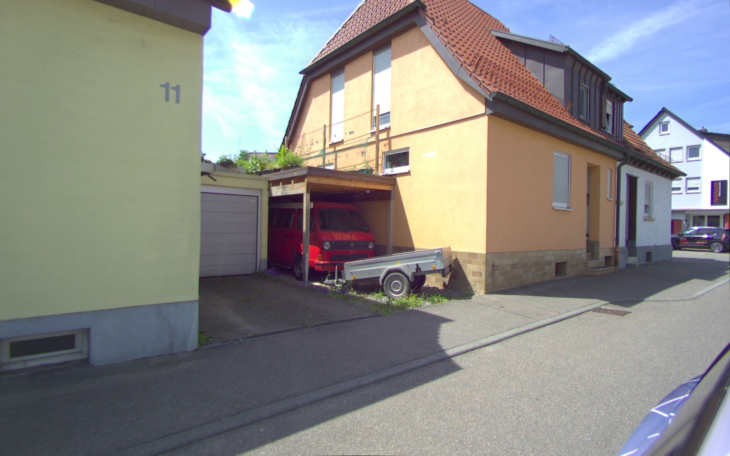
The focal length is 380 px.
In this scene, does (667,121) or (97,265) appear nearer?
(97,265)

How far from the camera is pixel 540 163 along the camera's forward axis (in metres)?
9.12

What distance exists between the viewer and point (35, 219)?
3.41 m

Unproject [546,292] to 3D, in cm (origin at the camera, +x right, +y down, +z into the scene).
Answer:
(393, 139, 797)

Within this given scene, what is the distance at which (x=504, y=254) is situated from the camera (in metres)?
8.08

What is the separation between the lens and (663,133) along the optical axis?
35126 mm

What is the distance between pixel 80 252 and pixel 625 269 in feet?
45.8

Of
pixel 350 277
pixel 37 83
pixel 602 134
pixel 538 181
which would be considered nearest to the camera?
pixel 37 83

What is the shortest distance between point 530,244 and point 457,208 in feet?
6.85

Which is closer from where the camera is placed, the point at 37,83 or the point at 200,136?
the point at 37,83

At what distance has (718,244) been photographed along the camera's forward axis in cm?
2484

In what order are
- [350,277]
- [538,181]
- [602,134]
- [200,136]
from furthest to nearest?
[602,134] → [538,181] → [350,277] → [200,136]

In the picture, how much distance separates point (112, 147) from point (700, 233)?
33.6 metres

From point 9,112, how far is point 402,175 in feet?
25.1

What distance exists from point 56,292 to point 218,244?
5581mm

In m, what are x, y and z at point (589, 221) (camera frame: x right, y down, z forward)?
(7.22, -0.06, 11.89)

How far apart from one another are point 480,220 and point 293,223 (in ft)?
15.7

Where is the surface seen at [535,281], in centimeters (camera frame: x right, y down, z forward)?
(413, 130, 891)

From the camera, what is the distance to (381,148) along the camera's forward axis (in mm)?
10328

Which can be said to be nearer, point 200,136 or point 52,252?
point 52,252

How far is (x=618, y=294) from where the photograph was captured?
26.2ft

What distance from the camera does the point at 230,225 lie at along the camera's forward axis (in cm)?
923

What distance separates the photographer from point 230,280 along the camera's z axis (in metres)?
8.70
